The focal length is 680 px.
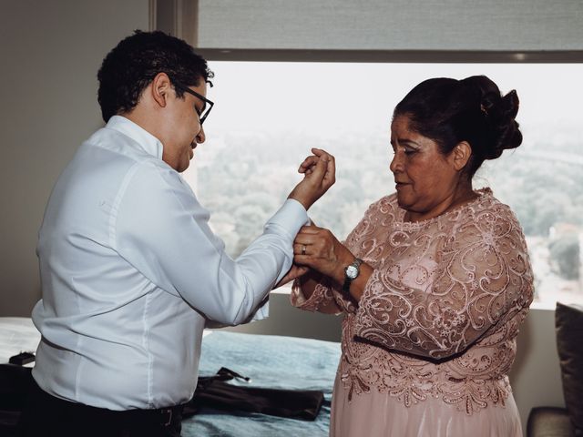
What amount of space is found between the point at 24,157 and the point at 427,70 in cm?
239

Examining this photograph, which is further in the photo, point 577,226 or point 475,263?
point 577,226

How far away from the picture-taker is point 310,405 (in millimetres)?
2205

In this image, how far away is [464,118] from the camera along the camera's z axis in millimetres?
1656

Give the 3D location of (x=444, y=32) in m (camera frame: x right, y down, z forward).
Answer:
(0.78, -0.95, 3.44)

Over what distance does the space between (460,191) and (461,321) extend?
15.9 inches

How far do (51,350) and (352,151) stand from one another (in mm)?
2695

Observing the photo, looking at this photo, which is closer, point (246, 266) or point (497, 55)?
point (246, 266)

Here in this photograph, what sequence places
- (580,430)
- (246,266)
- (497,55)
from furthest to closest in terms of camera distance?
(497,55), (580,430), (246,266)

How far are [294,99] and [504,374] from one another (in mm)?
2528

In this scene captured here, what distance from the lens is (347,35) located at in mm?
3523

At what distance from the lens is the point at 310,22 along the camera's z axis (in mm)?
3539

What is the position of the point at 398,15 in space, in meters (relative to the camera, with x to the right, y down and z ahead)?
(0.55, -1.04, 3.47)

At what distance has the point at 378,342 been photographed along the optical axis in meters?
1.57

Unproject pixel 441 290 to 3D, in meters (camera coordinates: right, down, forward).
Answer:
(0.33, 0.16, 1.49)

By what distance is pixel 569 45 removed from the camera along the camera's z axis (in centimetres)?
339

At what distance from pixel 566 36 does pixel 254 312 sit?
265 centimetres

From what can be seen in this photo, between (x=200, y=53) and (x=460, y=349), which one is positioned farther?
(x=200, y=53)

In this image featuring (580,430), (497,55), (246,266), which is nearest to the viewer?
(246,266)

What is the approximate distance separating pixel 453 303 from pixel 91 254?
0.76m

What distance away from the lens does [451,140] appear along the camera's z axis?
5.46 feet

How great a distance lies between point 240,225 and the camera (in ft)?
13.4

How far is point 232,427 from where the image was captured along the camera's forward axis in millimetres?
2023
